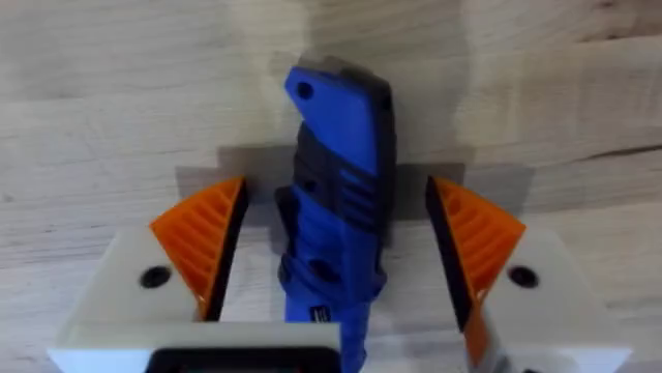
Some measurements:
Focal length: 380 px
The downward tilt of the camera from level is 63 degrees.
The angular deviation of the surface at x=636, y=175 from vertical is 90 degrees.
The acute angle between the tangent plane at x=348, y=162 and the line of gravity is 85 degrees.
